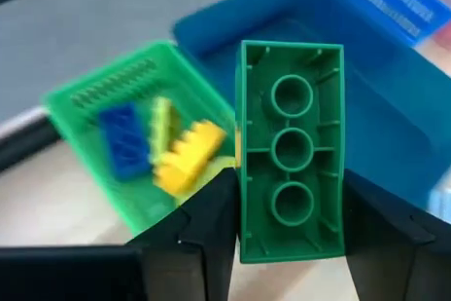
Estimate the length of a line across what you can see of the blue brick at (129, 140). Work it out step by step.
Physical size ≈ 3.1 cm
Edge pixels: (108, 147), (145, 136)
Size in the image = √((145 − 108)² + (147 − 136)²) = 39 px
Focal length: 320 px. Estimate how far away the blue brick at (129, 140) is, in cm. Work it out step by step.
Depth = focal length × physical size ÷ size in the image = 320 × 3.1 ÷ 39 = 25.4 cm
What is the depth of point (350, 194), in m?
0.087
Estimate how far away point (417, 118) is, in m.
0.347
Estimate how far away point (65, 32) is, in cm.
143.3
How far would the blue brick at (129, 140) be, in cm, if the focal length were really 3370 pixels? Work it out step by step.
Depth = focal length × physical size ÷ size in the image = 3370 × 3.1 ÷ 39 = 267.9 cm
